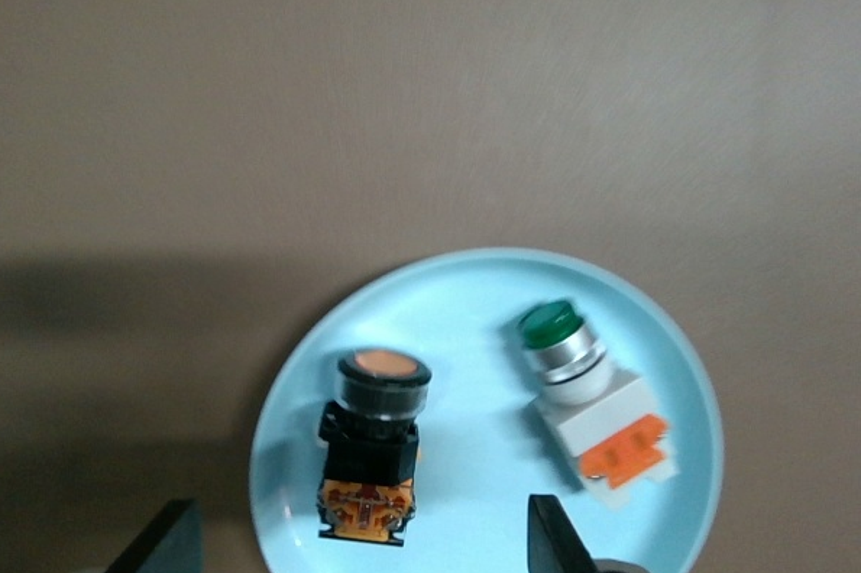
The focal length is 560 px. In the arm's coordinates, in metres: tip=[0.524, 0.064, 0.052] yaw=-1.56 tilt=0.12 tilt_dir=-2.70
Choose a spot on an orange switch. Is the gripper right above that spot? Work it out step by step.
Orange switch: pixel (374, 444)
Going straight down, the gripper lands at: (369, 455)
Offset right in the picture ≈ 0.002 m
Offset up in the picture ≈ 0.004 m
Picture right, in the arm's axes = (cos(yaw), sin(yaw)) = (cos(-1.56), sin(-1.56)) = (0.011, -1.000)
Picture up, in the arm's axes = (-sin(yaw), cos(yaw)) = (1.000, 0.011)
Move = offset right · picture right + offset up · picture up = 0.002 · (0.011, -1.000) + 0.004 · (1.000, 0.011) = (0.004, -0.002) m
New position = tip + move = (0.524, 0.064) + (0.004, -0.002) = (0.528, 0.062) m
Distance to move = √(0.004² + (-0.002)²) = 0.004 m
Lined up (within 0.02 m)? 0.004 < 0.02, so yes
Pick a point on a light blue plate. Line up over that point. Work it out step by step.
Light blue plate: pixel (471, 307)
Going straight down, the gripper lands at: (369, 455)
Offset right in the picture ≈ 0.041 m
Offset up in the picture ≈ 0.047 m
Picture right, in the arm's axes = (cos(yaw), sin(yaw)) = (cos(-1.56), sin(-1.56)) = (0.011, -1.000)
Picture up, in the arm's axes = (-sin(yaw), cos(yaw)) = (1.000, 0.011)
Move = offset right · picture right + offset up · picture up = 0.041 · (0.011, -1.000) + 0.047 · (1.000, 0.011) = (0.047, -0.040) m
New position = tip + move = (0.524, 0.064) + (0.047, -0.040) = (0.571, 0.024) m
Distance to move = √(0.047² + (-0.040)²) = 0.062 m
Lined up before moving (within 0.02 m)? 0.062 ≥ 0.02, so no
